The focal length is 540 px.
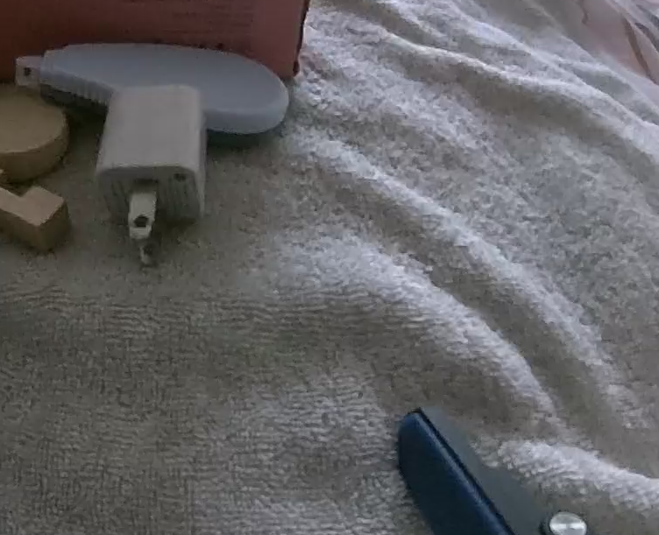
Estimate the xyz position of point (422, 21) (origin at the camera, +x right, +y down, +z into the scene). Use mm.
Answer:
(54, -123, 253)

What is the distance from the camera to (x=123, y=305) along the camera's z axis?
0.382 ft

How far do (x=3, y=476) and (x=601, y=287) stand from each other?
6.76 inches

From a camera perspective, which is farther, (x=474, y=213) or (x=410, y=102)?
(x=410, y=102)

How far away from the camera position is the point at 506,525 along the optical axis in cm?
7.6

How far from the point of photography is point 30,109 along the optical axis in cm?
13.8

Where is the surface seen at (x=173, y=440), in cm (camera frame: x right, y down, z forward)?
(-3.0, 3.5, 10.0)

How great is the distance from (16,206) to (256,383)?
0.074 m

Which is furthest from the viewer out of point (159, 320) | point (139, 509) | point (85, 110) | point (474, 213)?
point (474, 213)

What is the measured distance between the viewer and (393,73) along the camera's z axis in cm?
21.1

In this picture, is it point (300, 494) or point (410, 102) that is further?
point (410, 102)

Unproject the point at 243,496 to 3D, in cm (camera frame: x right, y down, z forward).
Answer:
(-1.5, 4.5, 9.7)

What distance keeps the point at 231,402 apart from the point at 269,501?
23 mm

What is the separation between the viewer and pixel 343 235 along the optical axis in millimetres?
147

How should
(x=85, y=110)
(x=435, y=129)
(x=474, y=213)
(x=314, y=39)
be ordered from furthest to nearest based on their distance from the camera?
(x=314, y=39) → (x=435, y=129) → (x=474, y=213) → (x=85, y=110)

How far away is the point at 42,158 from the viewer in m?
0.133

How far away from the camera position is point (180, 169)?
0.122 m

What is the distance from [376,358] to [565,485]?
58 mm

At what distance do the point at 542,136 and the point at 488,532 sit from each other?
0.168m

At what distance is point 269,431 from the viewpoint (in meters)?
0.107

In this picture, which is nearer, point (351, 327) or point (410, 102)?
point (351, 327)

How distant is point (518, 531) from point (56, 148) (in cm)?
14.6

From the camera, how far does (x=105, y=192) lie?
0.406 feet
